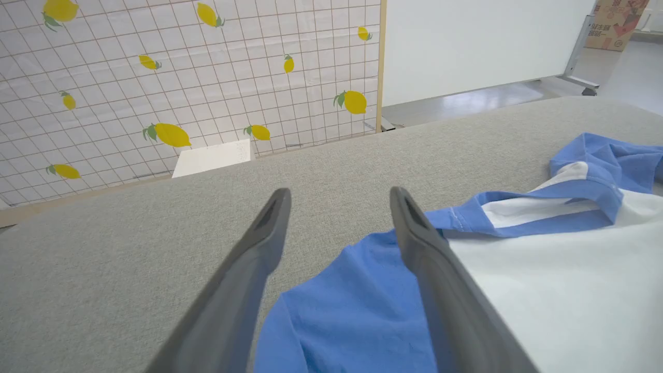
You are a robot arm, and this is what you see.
Going straight from the white panel at [482, 41] to pixel [115, 246] covers 134.4 cm.
The white panel at [482, 41] is at a depth of 105.3 cm.
The distance from pixel [546, 221] to pixel [218, 140] is 82.0 cm.
The distance between the camera and pixel [234, 105] comes out to 75.4 cm.
Along the camera's viewing axis, pixel [218, 140] is 80.2 cm out.
Pixel [302, 134] sits deeper in the scene than pixel [517, 182], by 60.8 cm.
